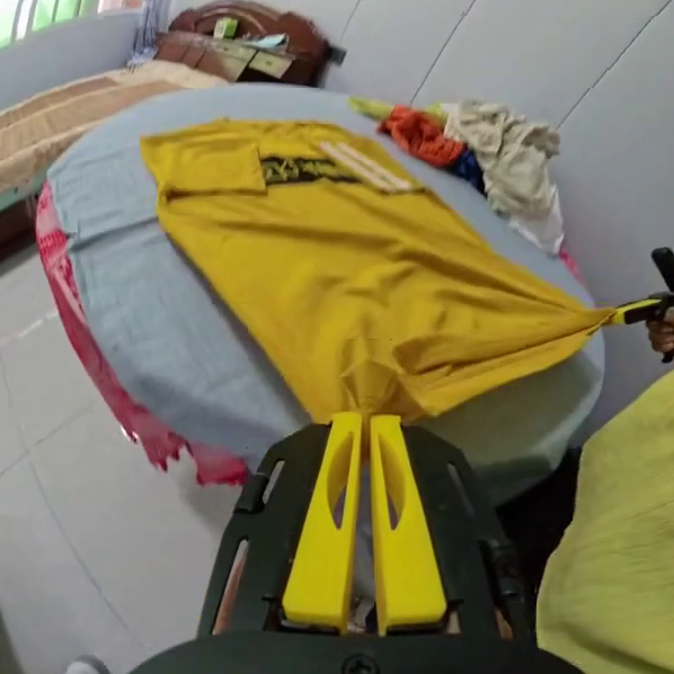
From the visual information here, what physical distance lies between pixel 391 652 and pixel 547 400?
1.767ft

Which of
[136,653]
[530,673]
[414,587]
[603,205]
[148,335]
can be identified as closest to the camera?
[530,673]

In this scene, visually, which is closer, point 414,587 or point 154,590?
point 414,587

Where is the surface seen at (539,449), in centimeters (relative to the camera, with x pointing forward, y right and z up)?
(38.2, 29.7, -14.8)

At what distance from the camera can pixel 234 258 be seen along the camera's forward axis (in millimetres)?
391

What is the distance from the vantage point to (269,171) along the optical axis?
0.559m

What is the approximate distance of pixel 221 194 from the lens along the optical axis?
48.2cm

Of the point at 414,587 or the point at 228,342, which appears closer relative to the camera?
the point at 414,587

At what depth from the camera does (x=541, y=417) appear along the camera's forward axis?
1.381ft

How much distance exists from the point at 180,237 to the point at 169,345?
165 mm

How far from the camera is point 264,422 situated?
291 millimetres

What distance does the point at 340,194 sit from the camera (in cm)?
56.5

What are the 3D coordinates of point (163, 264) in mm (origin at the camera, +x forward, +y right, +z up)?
(377, -217, 102)

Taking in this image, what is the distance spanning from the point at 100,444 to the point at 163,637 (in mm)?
710

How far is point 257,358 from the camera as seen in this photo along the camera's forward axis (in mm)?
332

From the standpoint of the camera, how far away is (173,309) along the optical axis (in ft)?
1.114

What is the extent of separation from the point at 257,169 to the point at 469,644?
0.647 meters

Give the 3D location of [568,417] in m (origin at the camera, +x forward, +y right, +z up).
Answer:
(0.451, 0.406, -0.118)

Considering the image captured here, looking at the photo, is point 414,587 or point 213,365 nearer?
point 414,587

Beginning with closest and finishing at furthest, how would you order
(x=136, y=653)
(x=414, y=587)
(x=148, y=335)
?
1. (x=414, y=587)
2. (x=148, y=335)
3. (x=136, y=653)

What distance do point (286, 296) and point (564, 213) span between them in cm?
134.8

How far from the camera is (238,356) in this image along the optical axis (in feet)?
1.072

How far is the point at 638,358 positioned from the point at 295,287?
1.533 m
